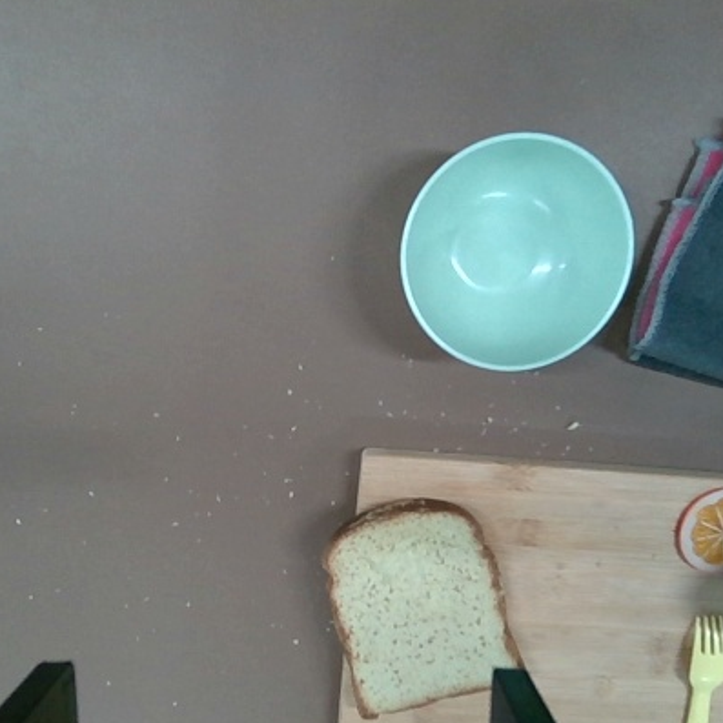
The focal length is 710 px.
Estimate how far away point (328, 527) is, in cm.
46.7
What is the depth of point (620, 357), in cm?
43.0
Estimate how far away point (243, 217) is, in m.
0.409
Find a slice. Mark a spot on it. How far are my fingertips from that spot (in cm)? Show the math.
Where the fingertips would meet: pixel (289, 684), depth ≈ 16.4 cm
Slice: pixel (414, 587), depth ≈ 44.1 cm
Forward = object depth - fingertip depth = 44.1 - 16.4 = 27.7 cm
Right of the fingertips ≈ 6.0 cm
Down from the fingertips ≈ 4.0 cm
Total distance = sqrt(forward^2 + right^2 + down^2) = sqrt(27.7^2 + 6.0^2 + 4.0^2) = 28.6 cm
